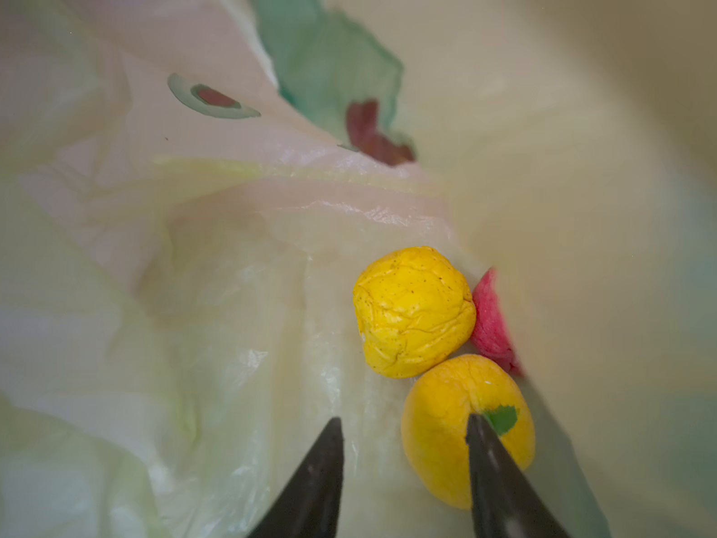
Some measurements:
Q1. Report the depth value at the yellow fruit at (410, 293). Use m. Roughly is fine.
A1. That's 0.16 meters.

